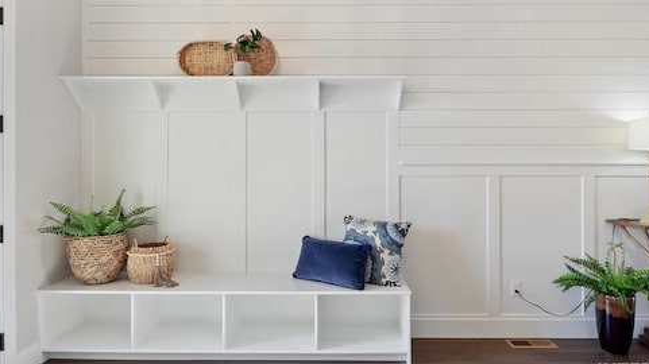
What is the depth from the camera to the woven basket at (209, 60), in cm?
312.9
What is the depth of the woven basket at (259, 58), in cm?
315.4
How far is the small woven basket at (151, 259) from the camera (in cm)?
283.4
